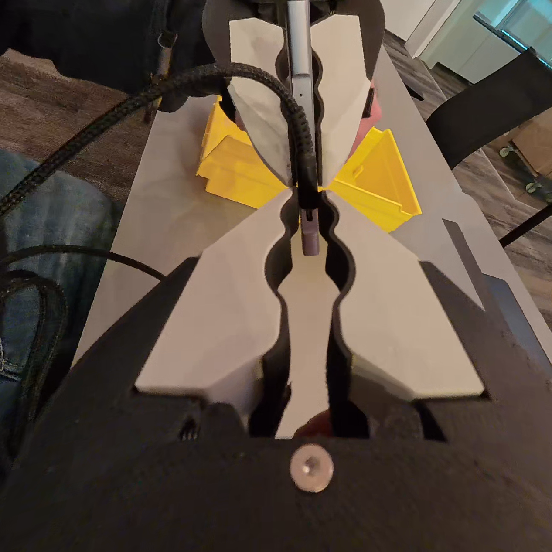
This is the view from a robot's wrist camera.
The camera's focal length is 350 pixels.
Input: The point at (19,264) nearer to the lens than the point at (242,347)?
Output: No.
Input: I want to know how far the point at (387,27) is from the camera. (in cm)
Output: Approximately 436.6 centimeters.
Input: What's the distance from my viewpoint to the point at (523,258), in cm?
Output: Approximately 238.0 centimeters.
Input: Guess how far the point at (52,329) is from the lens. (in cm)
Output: Approximately 35.1 centimeters.
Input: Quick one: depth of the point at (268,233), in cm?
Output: Approximately 10.5 centimeters.
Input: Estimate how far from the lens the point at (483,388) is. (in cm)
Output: Approximately 6.4 centimeters.
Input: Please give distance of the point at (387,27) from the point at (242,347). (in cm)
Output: Approximately 577.6 centimeters.
